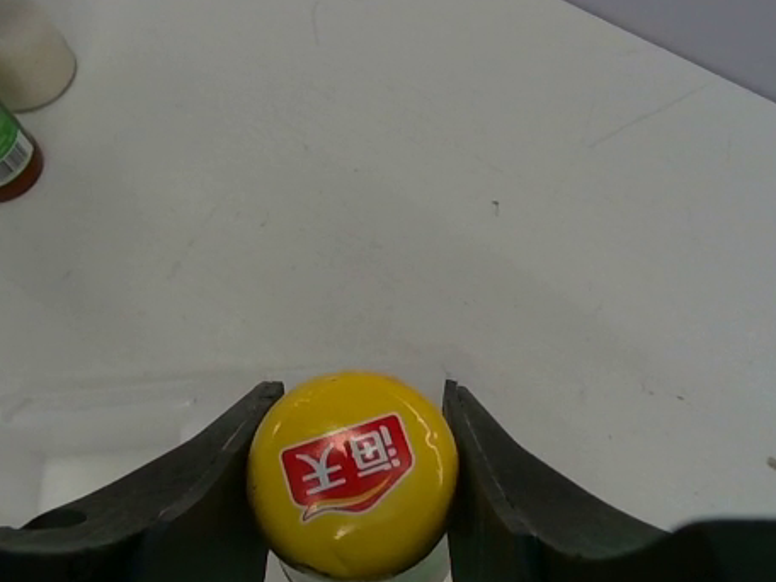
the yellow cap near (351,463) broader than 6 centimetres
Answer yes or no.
No

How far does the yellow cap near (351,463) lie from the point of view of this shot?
9.8 centimetres, roughly.

